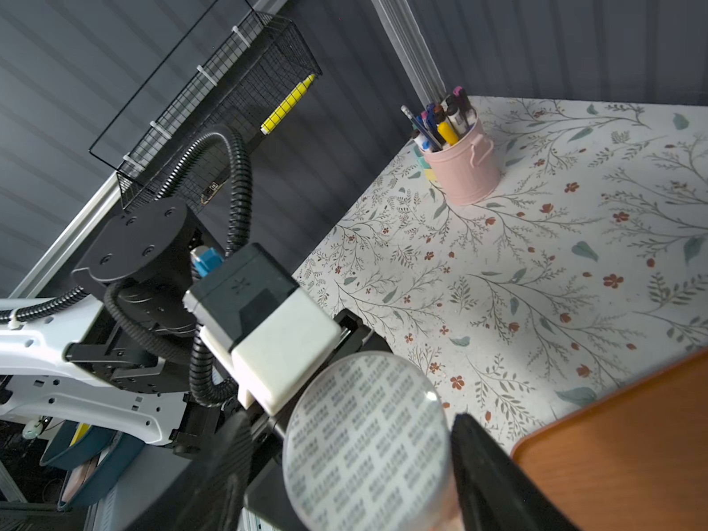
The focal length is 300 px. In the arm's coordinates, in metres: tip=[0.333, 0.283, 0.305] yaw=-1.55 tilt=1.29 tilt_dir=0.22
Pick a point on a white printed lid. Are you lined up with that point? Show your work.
White printed lid: pixel (366, 469)
Where the gripper would land, going straight down: (356, 432)
Offset right in the picture ≈ 0.008 m
Offset up in the picture ≈ -0.012 m
Picture right, in the arm's axes = (cos(yaw), sin(yaw)) = (cos(-1.55), sin(-1.55)) = (0.021, -1.000)
Picture up, in the arm's axes = (-sin(yaw), cos(yaw)) = (1.000, 0.021)
Move = offset right × picture right + offset up × picture up = 0.008 × (0.021, -1.000) + (-0.012) × (1.000, 0.021) = (-0.012, -0.008) m
Target = tip + move = (0.333, 0.283) + (-0.012, -0.008) = (0.321, 0.275) m
Length of the move = √((-0.012)² + (-0.008)²) = 0.014 m
Lined up (within 0.02 m)? 0.014 < 0.02, so yes
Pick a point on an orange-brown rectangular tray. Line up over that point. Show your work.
Orange-brown rectangular tray: pixel (674, 456)
Where the gripper would land, going straight down: (356, 432)
Offset right in the picture ≈ 0.111 m
Offset up in the picture ≈ 0.033 m (measured parallel to the ground, though from here the point appears below the landing spot)
Picture right, in the arm's axes = (cos(yaw), sin(yaw)) = (cos(-1.55), sin(-1.55)) = (0.021, -1.000)
Picture up, in the arm's axes = (-sin(yaw), cos(yaw)) = (1.000, 0.021)
Move = offset right × picture right + offset up × picture up = 0.111 × (0.021, -1.000) + 0.033 × (1.000, 0.021) = (0.035, -0.110) m
Target = tip + move = (0.333, 0.283) + (0.035, -0.110) = (0.368, 0.173) m
Length of the move = √(0.035² + (-0.110)²) = 0.115 m
Lined up to begin with (within 0.02 m)? 0.115 ≥ 0.02, so no
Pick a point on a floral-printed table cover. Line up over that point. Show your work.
Floral-printed table cover: pixel (623, 252)
Where the gripper would land, going straight down: (356, 432)
Offset right in the picture ≈ 0.169 m
Offset up in the picture ≈ 0.210 m
Picture right, in the arm's axes = (cos(yaw), sin(yaw)) = (cos(-1.55), sin(-1.55)) = (0.021, -1.000)
Picture up, in the arm's axes = (-sin(yaw), cos(yaw)) = (1.000, 0.021)
Move = offset right × picture right + offset up × picture up = 0.169 × (0.021, -1.000) + 0.210 × (1.000, 0.021) = (0.214, -0.165) m
Target = tip + move = (0.333, 0.283) + (0.214, -0.165) = (0.547, 0.118) m
Length of the move = √(0.214² + (-0.165)²) = 0.270 m
Lined up to begin with (within 0.02 m)? 0.270 ≥ 0.02, so no
